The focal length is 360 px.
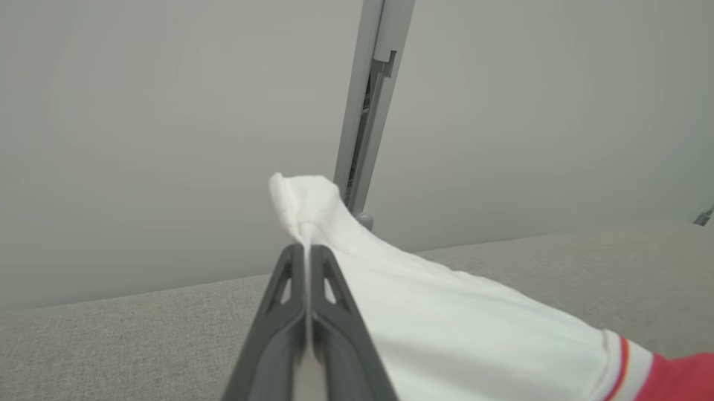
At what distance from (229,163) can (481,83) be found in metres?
0.343

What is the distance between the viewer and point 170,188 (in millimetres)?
402

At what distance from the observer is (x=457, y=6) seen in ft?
1.457

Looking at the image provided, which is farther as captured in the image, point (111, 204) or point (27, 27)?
point (111, 204)

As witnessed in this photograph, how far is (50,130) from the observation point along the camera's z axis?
1.067 ft

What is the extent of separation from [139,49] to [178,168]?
12.5 centimetres

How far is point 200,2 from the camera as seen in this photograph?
1.094ft

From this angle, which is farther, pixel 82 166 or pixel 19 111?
pixel 82 166

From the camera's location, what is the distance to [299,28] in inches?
15.02

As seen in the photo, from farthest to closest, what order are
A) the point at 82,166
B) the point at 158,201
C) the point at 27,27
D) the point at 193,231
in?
the point at 193,231 → the point at 158,201 → the point at 82,166 → the point at 27,27

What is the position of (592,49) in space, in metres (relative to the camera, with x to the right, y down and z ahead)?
(0.326, -0.210, 0.552)

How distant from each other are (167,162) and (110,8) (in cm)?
15.3

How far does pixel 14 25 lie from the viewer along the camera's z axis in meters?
0.279

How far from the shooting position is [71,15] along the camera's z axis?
295 mm

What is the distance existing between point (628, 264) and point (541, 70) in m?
0.277

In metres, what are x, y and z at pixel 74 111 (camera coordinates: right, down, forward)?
(-0.275, -0.088, 0.328)

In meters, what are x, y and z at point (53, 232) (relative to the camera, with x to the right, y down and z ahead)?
(-0.344, 0.034, 0.369)

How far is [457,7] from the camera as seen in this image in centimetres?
44.5

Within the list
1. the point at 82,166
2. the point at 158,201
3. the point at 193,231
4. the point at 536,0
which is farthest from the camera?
the point at 536,0

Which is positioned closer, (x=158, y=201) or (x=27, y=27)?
(x=27, y=27)

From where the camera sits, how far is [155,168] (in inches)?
15.13

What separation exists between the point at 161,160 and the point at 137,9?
0.146 m

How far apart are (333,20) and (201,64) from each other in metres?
0.144
